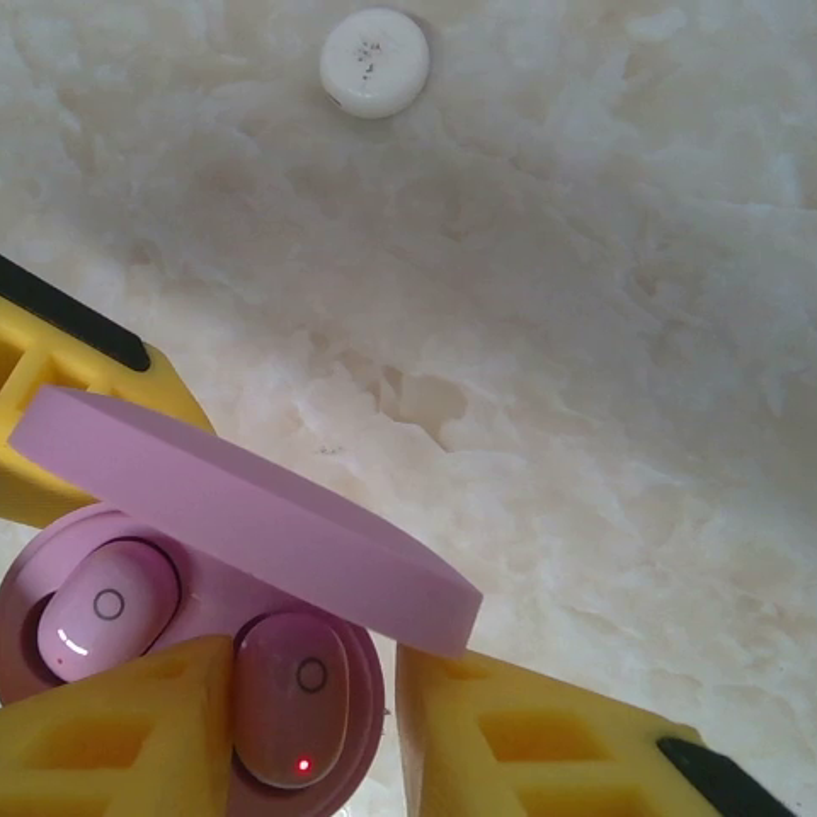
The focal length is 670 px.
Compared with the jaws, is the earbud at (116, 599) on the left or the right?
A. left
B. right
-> A
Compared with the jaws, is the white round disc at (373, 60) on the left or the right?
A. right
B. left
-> A
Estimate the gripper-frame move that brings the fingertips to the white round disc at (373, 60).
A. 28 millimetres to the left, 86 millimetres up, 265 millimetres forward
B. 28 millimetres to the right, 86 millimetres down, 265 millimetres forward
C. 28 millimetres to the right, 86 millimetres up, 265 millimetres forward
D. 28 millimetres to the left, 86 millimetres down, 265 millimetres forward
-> C
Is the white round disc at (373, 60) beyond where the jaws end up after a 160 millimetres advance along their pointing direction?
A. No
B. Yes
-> B
